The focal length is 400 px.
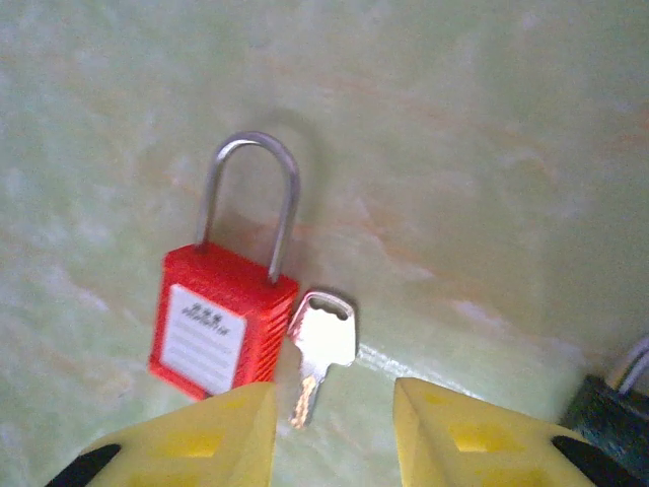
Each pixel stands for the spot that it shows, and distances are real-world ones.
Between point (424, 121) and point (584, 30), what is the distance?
0.126 ft

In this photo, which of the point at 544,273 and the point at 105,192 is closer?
the point at 544,273

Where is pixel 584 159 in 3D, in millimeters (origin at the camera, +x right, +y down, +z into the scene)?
(60, -20, 91)

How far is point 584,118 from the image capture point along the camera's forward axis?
0.089m

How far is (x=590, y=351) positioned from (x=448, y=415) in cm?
5.2

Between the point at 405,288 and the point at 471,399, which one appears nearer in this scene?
the point at 471,399

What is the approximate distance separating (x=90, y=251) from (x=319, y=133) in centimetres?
11.2

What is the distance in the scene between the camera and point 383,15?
10.0cm

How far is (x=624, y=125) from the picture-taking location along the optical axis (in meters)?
0.087

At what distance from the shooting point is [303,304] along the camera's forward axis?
0.416ft

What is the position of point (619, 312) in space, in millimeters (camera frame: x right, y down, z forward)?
(71, 17, 95)

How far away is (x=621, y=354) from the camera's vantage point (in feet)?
0.317

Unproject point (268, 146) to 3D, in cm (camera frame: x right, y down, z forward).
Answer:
(-1.8, -2.9, 11.9)

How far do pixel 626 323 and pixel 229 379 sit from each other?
0.352 ft

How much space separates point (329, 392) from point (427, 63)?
103 millimetres

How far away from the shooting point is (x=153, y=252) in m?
0.148

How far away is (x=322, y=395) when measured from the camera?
13.3cm

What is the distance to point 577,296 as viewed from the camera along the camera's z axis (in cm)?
9.7

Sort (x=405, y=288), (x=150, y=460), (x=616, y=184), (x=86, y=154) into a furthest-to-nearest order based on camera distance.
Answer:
(x=86, y=154) > (x=405, y=288) > (x=616, y=184) > (x=150, y=460)

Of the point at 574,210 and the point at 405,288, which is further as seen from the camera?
the point at 405,288

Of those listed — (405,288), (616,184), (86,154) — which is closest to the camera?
(616,184)

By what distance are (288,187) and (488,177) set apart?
0.056 metres

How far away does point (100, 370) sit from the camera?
0.576 feet
